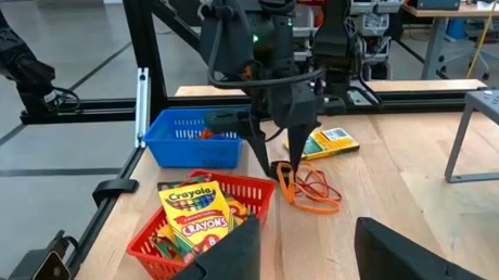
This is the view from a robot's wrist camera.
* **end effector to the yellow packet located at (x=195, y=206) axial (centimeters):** 25.9
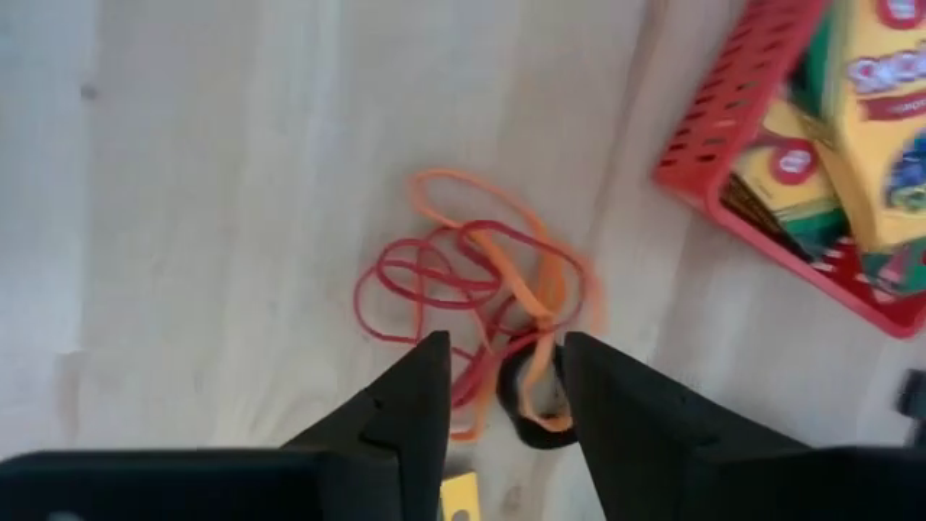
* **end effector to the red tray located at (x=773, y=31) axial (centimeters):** 8.1
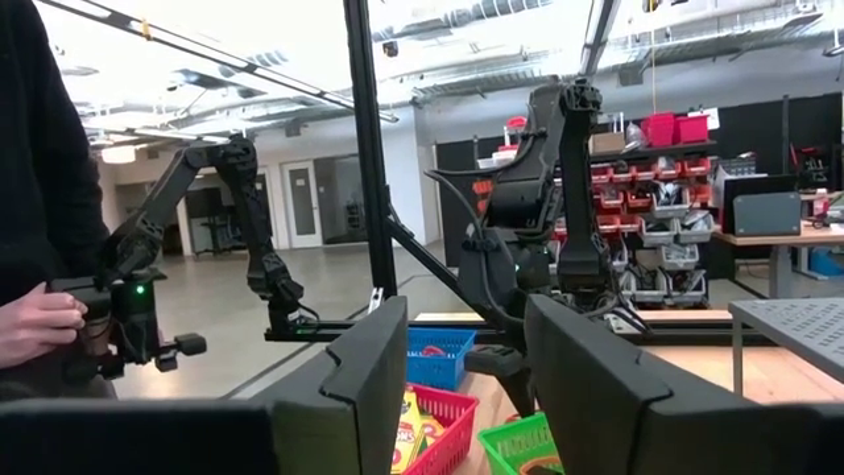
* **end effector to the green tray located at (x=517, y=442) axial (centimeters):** 20.5
